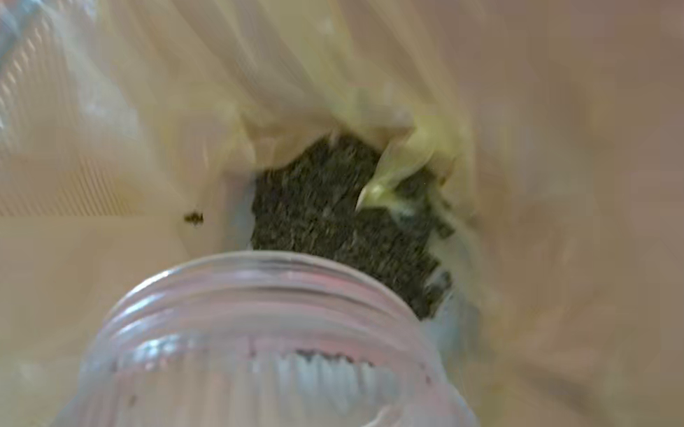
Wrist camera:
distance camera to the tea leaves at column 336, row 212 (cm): 37.6
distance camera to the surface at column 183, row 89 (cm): 21.2
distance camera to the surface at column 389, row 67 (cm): 22.4
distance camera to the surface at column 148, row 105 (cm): 19.8
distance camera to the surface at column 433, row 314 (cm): 39.5
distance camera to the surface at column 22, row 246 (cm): 15.9
